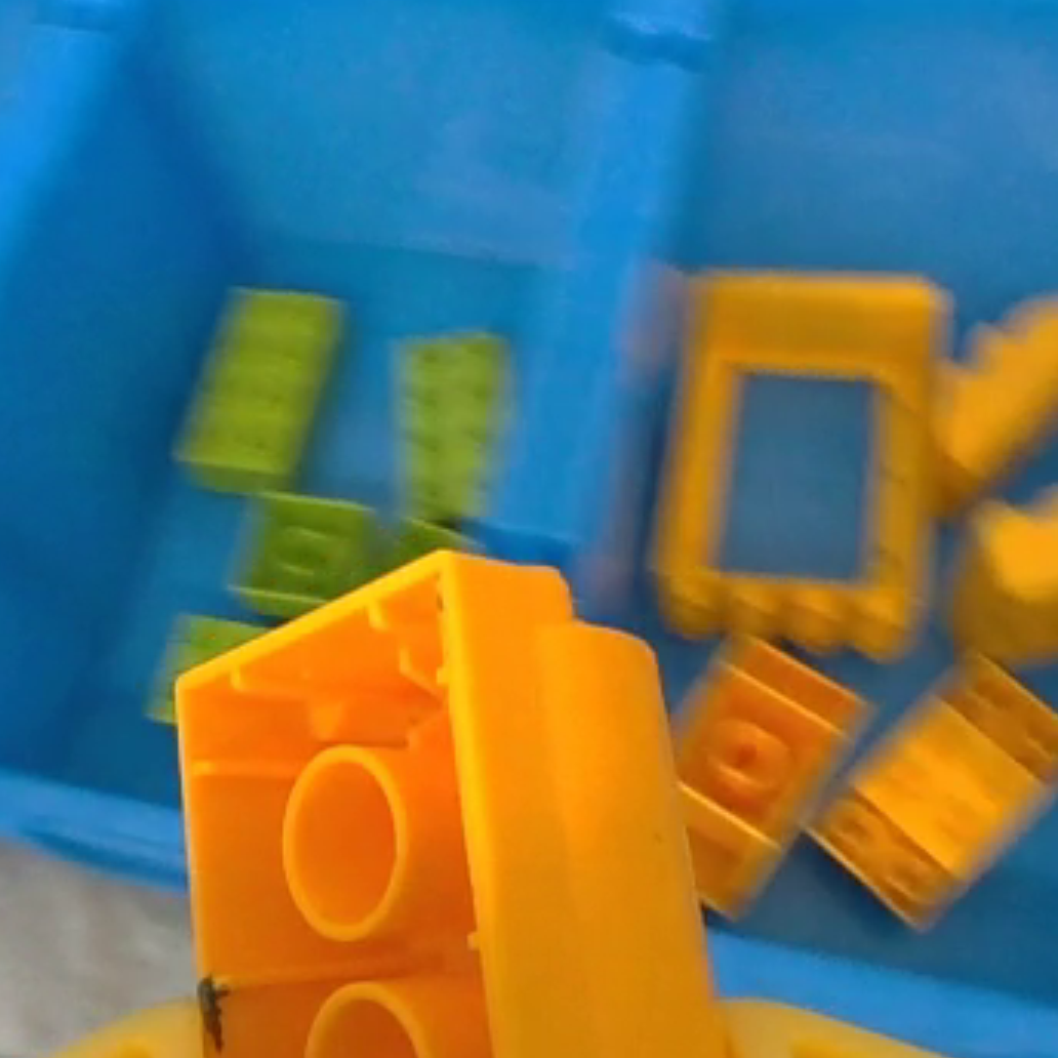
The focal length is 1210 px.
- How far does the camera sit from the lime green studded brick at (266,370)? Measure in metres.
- 0.37 metres.
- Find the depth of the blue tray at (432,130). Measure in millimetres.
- 341 millimetres.
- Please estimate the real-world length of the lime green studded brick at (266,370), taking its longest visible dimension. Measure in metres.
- 0.07 metres.
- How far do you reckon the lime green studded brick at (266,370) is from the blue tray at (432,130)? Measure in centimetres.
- 9 centimetres.
